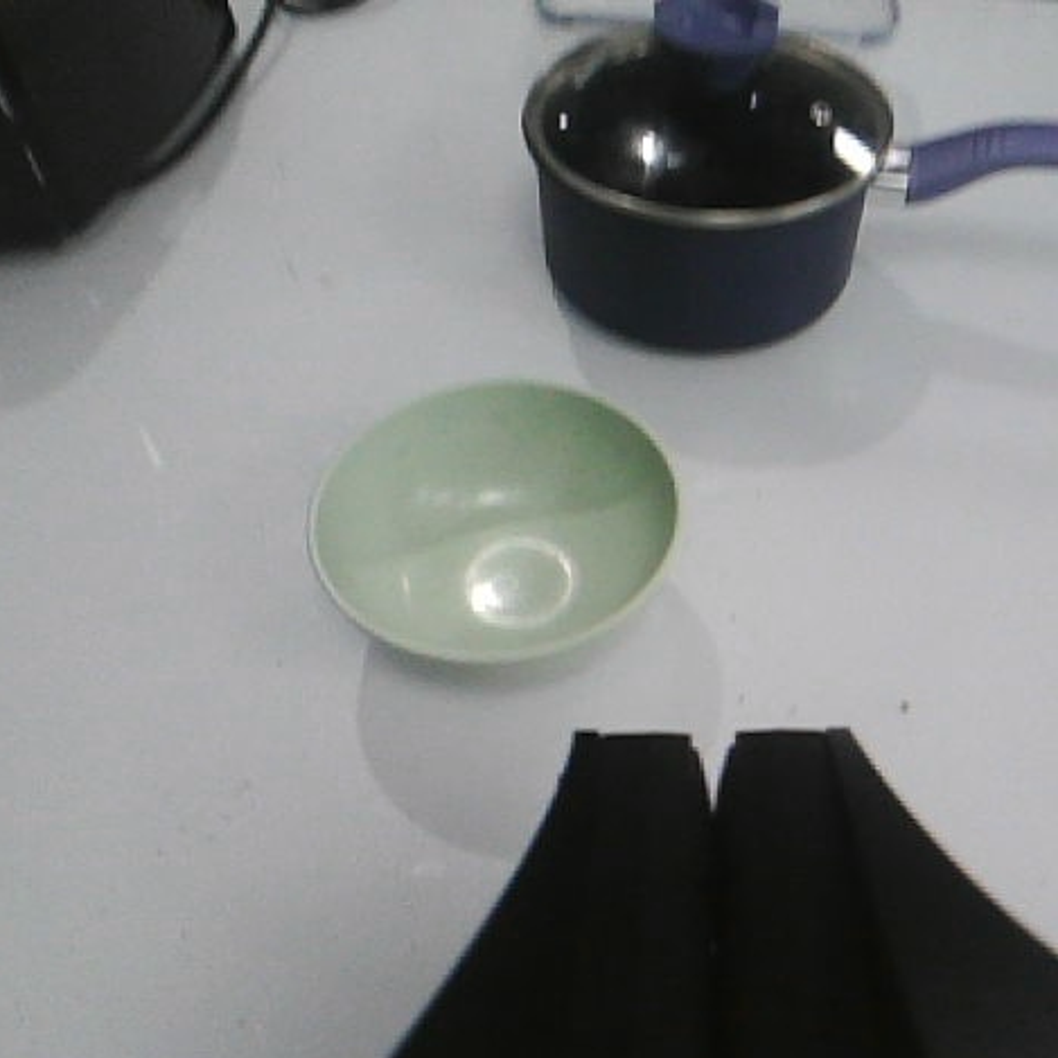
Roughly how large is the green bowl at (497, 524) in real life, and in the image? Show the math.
Physical size: about 13.3 cm
Edges: (310, 522), (675, 522)
Size in pixels = 675 - 310 = 365 px
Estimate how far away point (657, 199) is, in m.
0.481
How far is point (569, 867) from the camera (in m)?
0.093
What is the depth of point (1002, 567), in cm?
47.5
